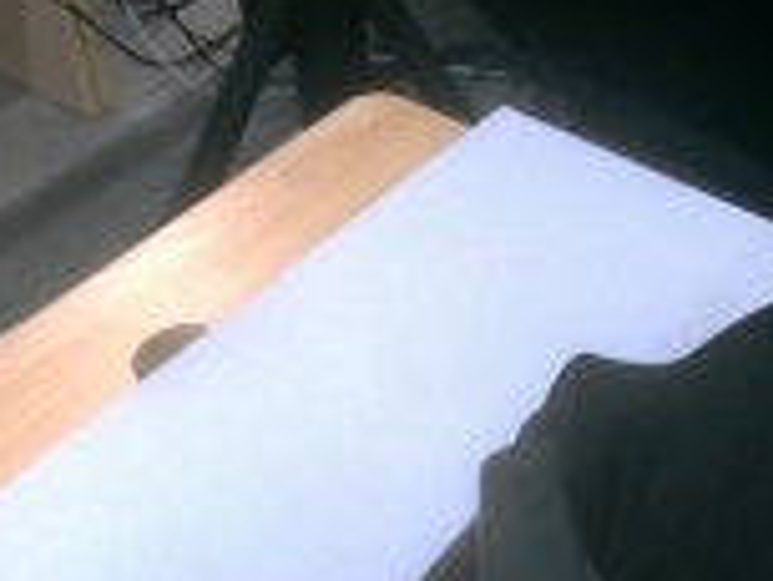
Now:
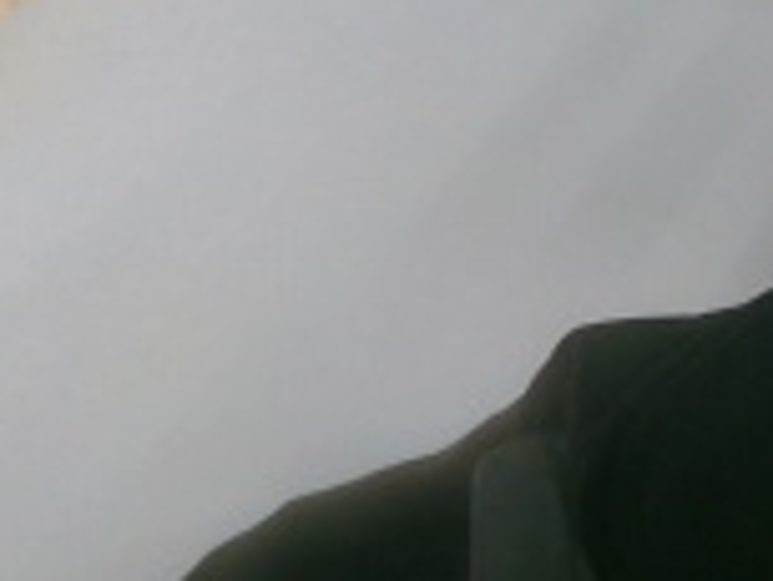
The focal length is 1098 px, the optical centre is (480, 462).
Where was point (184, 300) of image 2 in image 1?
[398, 515]
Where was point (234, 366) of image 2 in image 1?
[434, 565]
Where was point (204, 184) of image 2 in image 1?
[410, 426]
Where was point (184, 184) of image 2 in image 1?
[395, 426]
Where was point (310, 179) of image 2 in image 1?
[485, 424]
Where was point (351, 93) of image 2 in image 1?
[514, 356]
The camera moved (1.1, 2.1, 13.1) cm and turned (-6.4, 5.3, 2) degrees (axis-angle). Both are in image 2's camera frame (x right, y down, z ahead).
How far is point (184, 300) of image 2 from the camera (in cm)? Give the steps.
Match in image 1: (398, 515)
Lens distortion: small
Corrected for the turn = (398, 515) rotated by (6.4, -5.3, -2) degrees = (294, 397)
Disparity in x = 294 − 184 = 110 px
Pixels from centre = 294 − 480 = -186 px
Depth = (focal length × move right − pixels from centre × move ahead) ÷ disparity = (1098 × 1.1 − (-186) × 13.1) ÷ 110 = (1207.8 − (-2436.6)) ÷ 110 = 3644.4 ÷ 110 = 33.1 cm
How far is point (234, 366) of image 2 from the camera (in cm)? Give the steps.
Match in image 1: (434, 565)
Lens distortion: small
Corrected for the turn = (434, 565) rotated by (6.4, -5.3, -2) degrees = (333, 446)
Disparity in x = 333 − 234 = 99 px
Pixels from centre = 333 − 480 = -147 px
Depth = (focal length × move right − pixels from centre × move ahead) ÷ disparity = (1098 × 1.1 − (-147) × 13.1) ÷ 99 = (1207.8 − (-1925.7)) ÷ 99 = 3133.5 ÷ 99 = 31.7 cm
